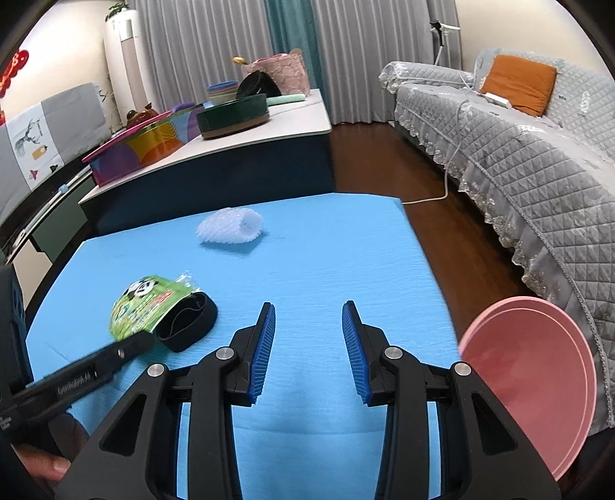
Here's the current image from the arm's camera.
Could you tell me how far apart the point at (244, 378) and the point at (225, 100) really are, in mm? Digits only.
896

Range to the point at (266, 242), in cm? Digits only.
28.5

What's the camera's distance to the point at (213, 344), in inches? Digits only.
7.5

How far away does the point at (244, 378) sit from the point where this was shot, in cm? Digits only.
6.9

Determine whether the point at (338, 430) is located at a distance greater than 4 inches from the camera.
yes

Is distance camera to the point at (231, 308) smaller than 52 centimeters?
yes

